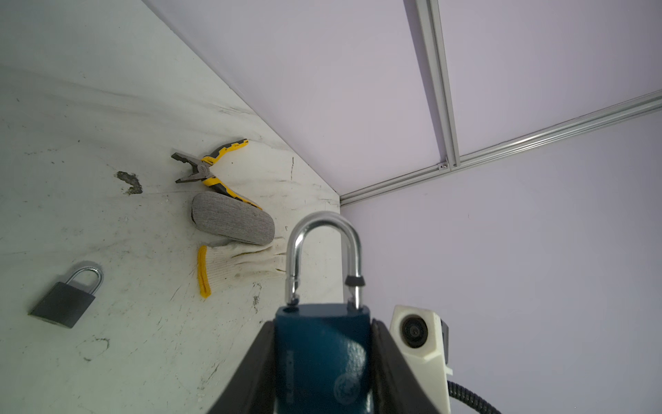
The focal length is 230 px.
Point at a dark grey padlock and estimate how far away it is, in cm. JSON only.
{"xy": [65, 302], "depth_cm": 21.4}
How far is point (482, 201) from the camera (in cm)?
65.1
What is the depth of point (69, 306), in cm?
21.5
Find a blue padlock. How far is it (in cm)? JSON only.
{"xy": [322, 332], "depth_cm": 8.2}
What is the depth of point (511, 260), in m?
0.57
